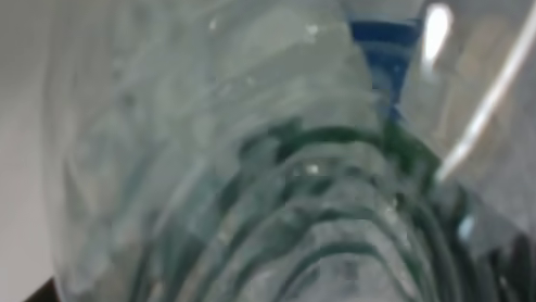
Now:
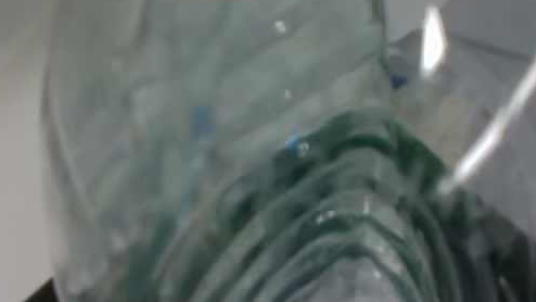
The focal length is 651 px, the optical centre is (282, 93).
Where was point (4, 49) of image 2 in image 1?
[32, 75]
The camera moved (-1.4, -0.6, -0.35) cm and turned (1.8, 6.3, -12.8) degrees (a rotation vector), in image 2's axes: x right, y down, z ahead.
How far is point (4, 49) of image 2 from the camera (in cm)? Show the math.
Match in image 1: (32, 75)
Lens distortion: small
Corrected for the turn = (32, 75) rotated by (-1.8, -6.3, 12.8) degrees = (-44, 29)
Shift in x = -44 − 4 = -48 px
Pixels from centre = -44 − 282 = -326 px
Depth = (focal length × move right − pixels from centre × move ahead) / shift = (651 × (-1.4) − (-326) × (-0.35)) / (-48) = (-911.4 − 114.1) / (-48) = -1025.5 / (-48) = 21.4 cm
